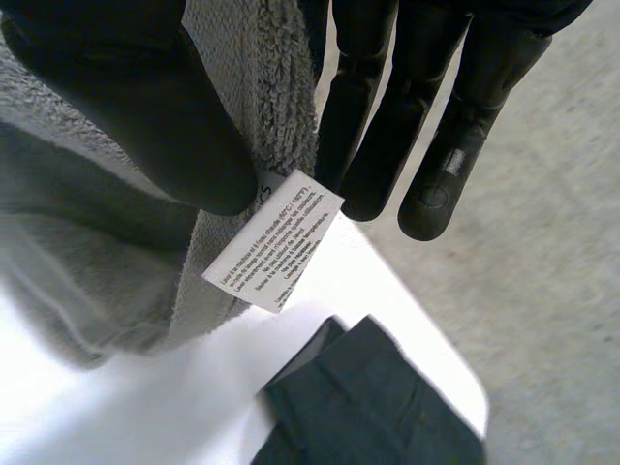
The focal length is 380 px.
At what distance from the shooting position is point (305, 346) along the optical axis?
43.3cm

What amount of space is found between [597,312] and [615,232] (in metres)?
0.123

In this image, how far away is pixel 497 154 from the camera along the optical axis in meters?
0.585

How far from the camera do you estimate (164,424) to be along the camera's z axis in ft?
0.957

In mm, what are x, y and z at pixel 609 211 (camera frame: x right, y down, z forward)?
(426, -25, 530)

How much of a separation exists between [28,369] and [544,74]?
67.1 cm

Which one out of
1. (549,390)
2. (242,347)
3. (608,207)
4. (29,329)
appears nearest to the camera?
(29,329)

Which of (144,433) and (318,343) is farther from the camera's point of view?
(318,343)

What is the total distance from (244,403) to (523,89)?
1.824 feet

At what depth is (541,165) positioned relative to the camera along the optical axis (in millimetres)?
559

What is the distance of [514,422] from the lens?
66.4 cm

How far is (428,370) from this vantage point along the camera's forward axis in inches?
23.13

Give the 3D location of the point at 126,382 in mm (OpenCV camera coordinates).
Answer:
(-139, 118, 293)

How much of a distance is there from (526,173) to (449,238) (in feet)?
0.508

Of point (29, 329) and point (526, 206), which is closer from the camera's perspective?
point (29, 329)

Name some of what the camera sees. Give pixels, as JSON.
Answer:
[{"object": "small white label", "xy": [275, 255]}]

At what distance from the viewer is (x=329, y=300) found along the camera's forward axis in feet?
1.720

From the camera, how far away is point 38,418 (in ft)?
0.807
